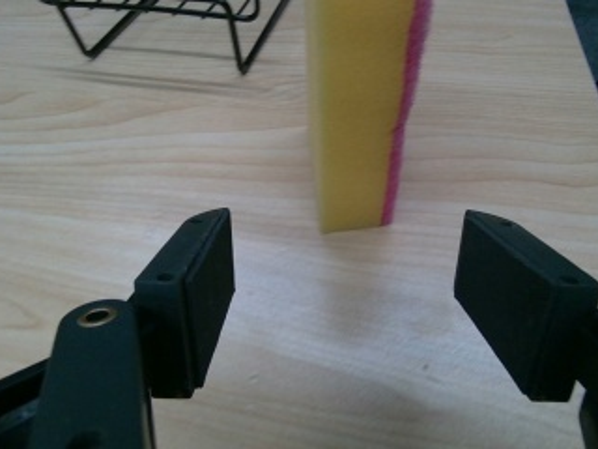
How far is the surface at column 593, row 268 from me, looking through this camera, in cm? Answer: Somewhere near 15.3 centimeters.
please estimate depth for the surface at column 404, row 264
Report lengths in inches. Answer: It's 6.3 inches away.
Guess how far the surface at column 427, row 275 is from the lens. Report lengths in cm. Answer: Depth: 15.6 centimeters.
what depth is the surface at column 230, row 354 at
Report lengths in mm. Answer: Estimated at 145 millimeters.
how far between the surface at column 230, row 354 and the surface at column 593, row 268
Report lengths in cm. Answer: About 14.1 centimeters apart.
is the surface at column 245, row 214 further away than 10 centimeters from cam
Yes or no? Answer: yes
